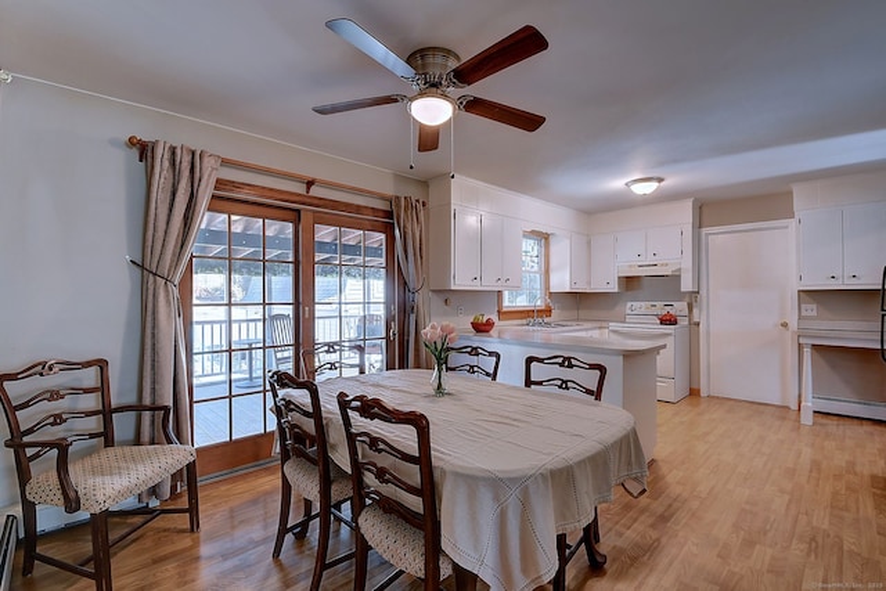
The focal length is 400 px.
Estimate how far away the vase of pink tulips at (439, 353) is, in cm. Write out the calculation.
Edges: (438, 322), (438, 396)
Real size ≈ 40.0 cm
Size in pixels = 396 − 322 = 74 px
Distance from the camera = focal length × real size / size in pixels = 400 × 40.0 / 74 = 216.2 cm
